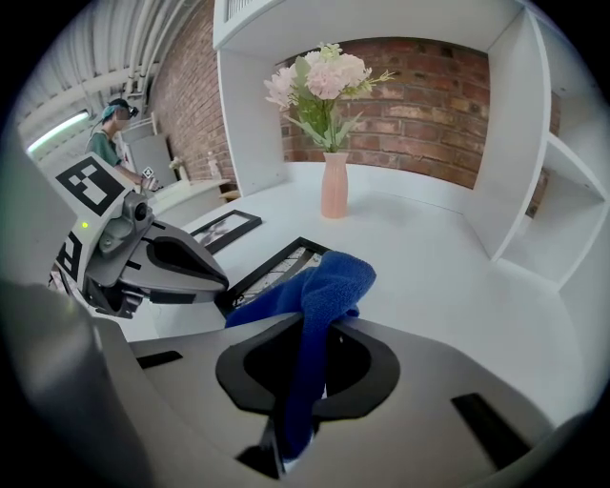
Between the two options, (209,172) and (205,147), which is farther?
(209,172)

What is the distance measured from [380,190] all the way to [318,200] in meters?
0.220

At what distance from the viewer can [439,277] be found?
0.531ft

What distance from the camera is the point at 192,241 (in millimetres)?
141

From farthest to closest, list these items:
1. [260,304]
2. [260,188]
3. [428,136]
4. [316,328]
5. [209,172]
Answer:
[209,172], [260,188], [428,136], [260,304], [316,328]

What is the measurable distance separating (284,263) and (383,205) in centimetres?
30.8

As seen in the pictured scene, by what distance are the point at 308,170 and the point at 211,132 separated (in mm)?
927

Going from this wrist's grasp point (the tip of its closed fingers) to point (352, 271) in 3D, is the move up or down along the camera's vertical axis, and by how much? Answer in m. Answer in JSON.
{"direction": "up", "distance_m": 0.030}

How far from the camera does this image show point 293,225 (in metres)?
0.290

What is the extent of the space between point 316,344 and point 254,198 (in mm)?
461

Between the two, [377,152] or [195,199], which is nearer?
[377,152]

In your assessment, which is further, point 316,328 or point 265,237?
point 265,237

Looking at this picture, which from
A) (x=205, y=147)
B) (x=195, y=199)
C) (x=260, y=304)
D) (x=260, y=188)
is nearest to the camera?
(x=260, y=304)

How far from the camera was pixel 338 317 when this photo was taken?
0.294 ft

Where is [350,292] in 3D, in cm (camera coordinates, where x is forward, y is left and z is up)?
(10.0, -2.7, -3.6)

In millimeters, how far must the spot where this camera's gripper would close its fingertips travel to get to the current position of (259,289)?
75

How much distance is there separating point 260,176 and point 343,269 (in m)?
0.516

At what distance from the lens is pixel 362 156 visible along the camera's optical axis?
18.38 inches

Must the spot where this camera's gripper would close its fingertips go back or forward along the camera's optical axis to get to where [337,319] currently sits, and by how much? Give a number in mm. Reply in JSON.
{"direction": "back", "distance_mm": 19}

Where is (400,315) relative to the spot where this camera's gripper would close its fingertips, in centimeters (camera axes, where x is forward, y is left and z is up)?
(2.4, -10.2, -2.5)

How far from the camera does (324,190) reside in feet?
0.921

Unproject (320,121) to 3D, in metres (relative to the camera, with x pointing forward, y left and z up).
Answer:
(0.184, -0.013, 0.189)

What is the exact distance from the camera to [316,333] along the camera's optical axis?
8.2 centimetres

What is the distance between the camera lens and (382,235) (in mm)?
247

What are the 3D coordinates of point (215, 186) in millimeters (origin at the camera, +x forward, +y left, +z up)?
(814, 638, 376)

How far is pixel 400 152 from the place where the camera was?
15.45 inches

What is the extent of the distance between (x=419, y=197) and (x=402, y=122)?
0.826 ft
